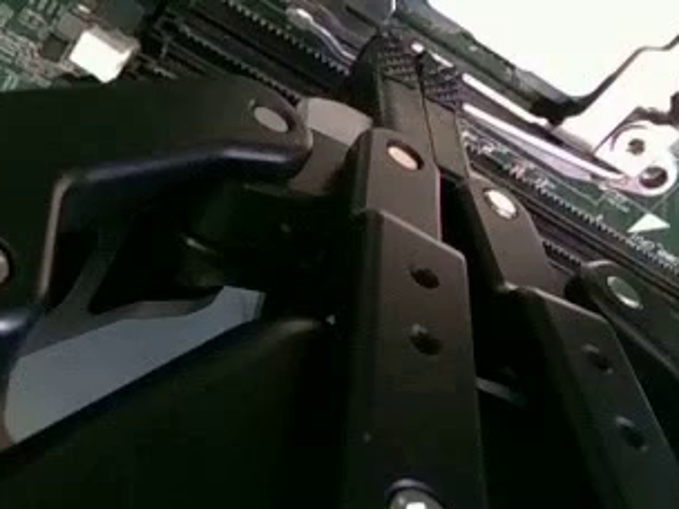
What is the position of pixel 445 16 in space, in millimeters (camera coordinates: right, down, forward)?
(19, -42, 153)

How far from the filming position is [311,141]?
121mm

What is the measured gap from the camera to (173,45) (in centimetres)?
15.5

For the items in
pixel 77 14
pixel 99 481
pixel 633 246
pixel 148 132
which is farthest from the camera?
pixel 633 246

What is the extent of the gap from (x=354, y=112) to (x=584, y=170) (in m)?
0.063

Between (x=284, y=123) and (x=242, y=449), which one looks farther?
(x=284, y=123)

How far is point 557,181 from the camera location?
182mm

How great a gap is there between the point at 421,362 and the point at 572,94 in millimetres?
96

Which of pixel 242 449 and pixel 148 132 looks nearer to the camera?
pixel 242 449

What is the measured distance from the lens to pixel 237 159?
0.104 m

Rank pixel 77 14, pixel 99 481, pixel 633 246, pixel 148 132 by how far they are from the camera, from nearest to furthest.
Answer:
pixel 99 481
pixel 148 132
pixel 77 14
pixel 633 246

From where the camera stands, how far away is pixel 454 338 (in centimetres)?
8.7

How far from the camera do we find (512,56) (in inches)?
6.10

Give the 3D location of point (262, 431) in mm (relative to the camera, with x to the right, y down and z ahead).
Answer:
(-6, 15, 76)

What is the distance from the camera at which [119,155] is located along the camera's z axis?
9.2 centimetres

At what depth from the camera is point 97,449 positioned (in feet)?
0.220

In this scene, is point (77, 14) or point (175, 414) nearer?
point (175, 414)

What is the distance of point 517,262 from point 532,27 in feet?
0.187

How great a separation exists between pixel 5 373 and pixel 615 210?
143mm

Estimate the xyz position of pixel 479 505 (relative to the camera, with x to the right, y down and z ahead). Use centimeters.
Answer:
(1.1, 1.9, 6.9)

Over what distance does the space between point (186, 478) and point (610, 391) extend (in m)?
0.044

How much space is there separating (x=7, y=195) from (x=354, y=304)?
0.033m

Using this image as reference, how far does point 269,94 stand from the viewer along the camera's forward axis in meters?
0.117
